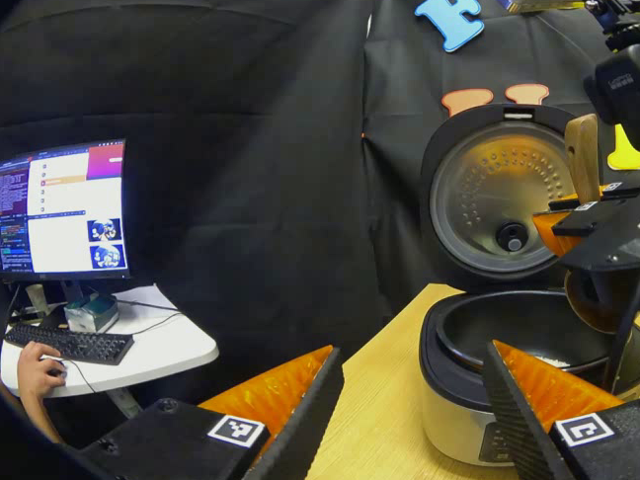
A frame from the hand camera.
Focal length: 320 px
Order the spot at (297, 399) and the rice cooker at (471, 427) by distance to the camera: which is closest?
spot at (297, 399)
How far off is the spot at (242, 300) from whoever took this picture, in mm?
865
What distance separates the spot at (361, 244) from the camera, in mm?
964
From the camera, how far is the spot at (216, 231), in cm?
82.7
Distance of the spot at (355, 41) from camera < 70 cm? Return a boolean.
false
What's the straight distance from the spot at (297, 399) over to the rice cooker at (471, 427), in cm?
16.7
